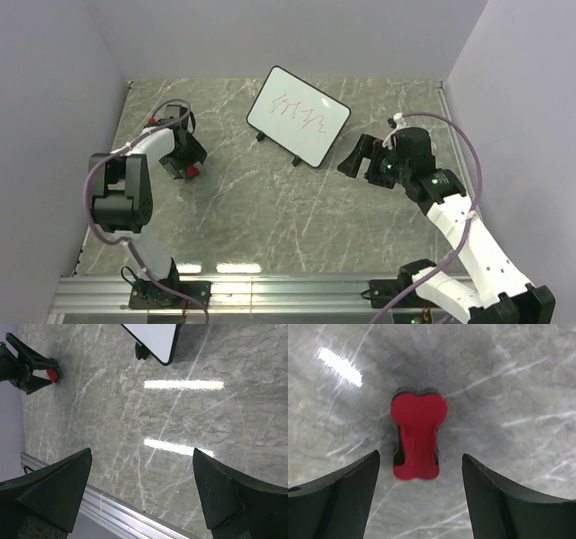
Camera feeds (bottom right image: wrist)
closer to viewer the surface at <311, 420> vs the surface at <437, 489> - The surface at <311, 420>.
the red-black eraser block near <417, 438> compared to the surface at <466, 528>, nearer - The red-black eraser block near <417, 438>.
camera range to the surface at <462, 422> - 154 mm.
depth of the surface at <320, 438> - 149 mm.
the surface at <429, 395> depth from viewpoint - 123 mm.
